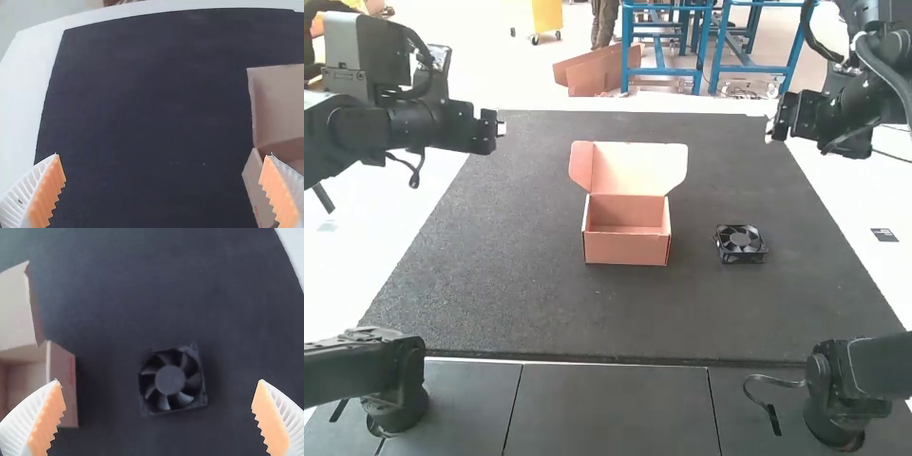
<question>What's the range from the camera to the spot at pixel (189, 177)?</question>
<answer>44.6 cm</answer>
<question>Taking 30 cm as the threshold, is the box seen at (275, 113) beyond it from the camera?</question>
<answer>yes</answer>
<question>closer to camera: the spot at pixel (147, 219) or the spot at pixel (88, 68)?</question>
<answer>the spot at pixel (147, 219)</answer>
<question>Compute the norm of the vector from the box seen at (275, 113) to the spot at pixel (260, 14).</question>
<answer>65.1 cm</answer>
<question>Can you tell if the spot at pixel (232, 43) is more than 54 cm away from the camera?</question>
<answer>yes</answer>
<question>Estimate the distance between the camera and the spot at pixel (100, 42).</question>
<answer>74.8 cm</answer>
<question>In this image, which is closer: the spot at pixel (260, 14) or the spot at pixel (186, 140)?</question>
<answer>the spot at pixel (186, 140)</answer>
